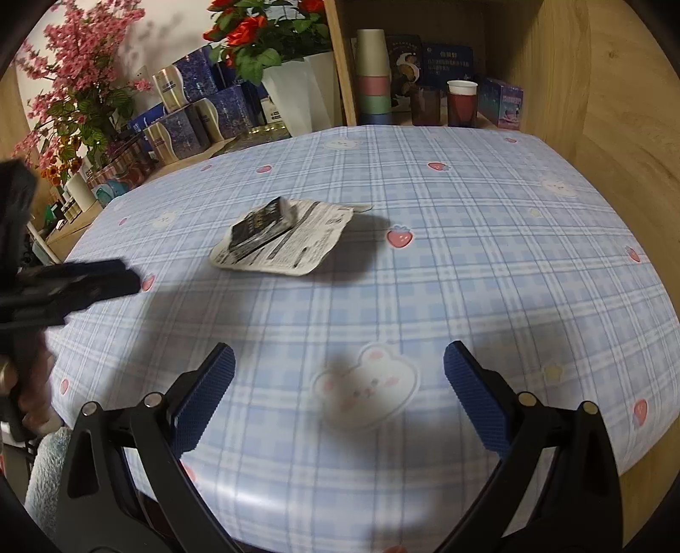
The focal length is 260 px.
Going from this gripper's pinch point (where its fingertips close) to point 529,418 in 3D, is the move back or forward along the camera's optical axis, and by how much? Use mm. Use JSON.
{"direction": "back", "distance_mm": 77}

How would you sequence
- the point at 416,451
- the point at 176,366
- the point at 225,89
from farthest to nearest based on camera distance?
the point at 225,89 > the point at 176,366 > the point at 416,451

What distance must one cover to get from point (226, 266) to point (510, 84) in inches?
28.52

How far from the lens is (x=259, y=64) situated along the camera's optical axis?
0.32m

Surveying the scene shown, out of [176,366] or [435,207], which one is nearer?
[176,366]

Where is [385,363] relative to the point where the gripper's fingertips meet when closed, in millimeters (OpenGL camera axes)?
(29, -23, -34)

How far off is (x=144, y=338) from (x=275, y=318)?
0.490ft

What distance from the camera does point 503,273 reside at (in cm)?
19.1

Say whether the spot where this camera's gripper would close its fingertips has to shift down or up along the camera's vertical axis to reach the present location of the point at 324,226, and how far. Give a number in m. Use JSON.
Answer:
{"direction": "up", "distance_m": 0.072}

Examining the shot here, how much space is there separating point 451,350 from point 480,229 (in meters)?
0.17

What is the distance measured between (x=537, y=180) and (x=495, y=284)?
22.8cm

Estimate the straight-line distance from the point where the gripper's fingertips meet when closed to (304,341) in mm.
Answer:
62

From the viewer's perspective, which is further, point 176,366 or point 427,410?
point 176,366

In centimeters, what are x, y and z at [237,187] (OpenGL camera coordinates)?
(-15.8, 13.0, -36.6)

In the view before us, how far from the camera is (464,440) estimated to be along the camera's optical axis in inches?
4.68

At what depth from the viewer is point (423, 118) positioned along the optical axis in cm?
47.8

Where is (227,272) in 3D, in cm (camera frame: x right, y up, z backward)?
(-11.2, 0.0, -24.5)

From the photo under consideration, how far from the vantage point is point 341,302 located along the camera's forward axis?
0.659 ft

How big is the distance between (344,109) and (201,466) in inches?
24.64

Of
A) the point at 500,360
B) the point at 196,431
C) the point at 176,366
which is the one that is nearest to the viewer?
the point at 196,431

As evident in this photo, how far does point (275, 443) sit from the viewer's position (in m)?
0.14

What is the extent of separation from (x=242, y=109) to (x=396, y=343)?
75.6 cm

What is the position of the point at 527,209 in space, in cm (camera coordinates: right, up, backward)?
(21.6, 7.3, -24.0)

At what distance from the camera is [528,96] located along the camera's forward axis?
37.5 cm

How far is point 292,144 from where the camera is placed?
1.476 ft

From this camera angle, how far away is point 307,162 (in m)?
0.38

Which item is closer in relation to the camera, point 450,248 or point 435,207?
point 450,248
